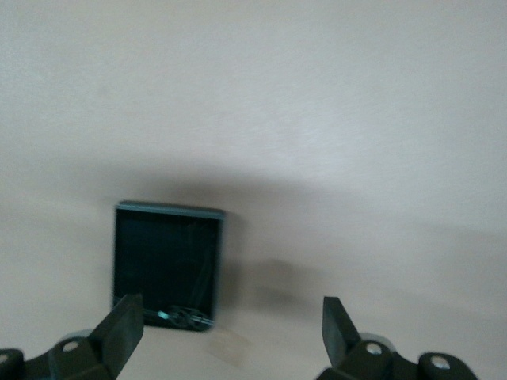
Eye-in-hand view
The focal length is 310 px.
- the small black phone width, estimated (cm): 6.9
